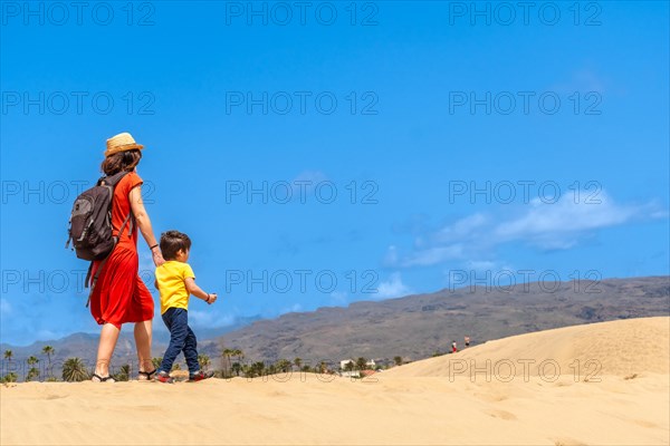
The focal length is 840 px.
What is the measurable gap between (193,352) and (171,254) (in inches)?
41.8

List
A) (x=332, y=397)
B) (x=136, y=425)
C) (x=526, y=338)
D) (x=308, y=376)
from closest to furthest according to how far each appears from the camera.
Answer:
(x=136, y=425), (x=332, y=397), (x=308, y=376), (x=526, y=338)

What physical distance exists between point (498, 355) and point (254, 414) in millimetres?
27496

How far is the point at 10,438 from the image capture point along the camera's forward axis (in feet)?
20.1

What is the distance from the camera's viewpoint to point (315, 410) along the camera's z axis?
25.4ft

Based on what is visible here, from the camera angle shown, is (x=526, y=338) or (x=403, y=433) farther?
(x=526, y=338)

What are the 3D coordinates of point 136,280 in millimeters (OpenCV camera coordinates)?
(-2052, 595, 8648)

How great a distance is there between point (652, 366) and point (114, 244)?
1856 cm

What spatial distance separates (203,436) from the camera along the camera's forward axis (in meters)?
6.66

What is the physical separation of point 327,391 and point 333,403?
1.86ft

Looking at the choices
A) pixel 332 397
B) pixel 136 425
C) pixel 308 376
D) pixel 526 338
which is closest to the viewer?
pixel 136 425

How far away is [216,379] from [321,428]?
205cm

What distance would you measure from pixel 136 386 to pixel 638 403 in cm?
679

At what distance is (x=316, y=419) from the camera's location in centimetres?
746

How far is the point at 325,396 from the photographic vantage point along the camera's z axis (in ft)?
27.6

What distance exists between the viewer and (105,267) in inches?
332

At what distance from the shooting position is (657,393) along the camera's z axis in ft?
41.4

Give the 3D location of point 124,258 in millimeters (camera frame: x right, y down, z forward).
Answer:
(-2128, 356, 8445)

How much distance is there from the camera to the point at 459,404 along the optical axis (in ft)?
28.9

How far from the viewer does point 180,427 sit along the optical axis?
266 inches

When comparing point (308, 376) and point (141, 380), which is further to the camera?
point (308, 376)

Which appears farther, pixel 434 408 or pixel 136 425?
pixel 434 408

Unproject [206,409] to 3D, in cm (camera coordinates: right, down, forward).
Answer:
(-113, 164, 732)
